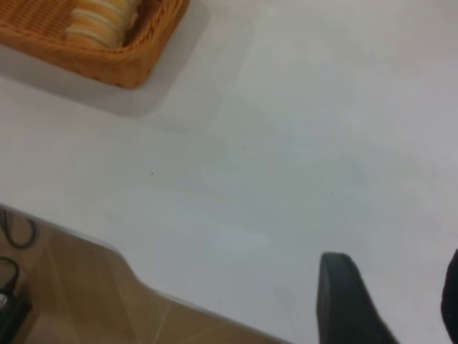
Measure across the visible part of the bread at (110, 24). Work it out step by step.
Actual size ≈ 7.2 cm
Edges: (70, 24), (132, 24)
Size in the image = 132 - 70 = 62 px
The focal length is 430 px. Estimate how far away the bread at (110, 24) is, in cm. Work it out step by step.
Depth = focal length * actual size / size in the image = 430 * 7.2 / 62 = 49.9 cm
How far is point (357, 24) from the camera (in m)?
0.582
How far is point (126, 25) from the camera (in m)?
0.514
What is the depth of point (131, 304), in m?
1.292
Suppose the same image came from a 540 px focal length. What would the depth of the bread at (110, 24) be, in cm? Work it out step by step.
Depth = focal length * actual size / size in the image = 540 * 7.2 / 62 = 62.7 cm
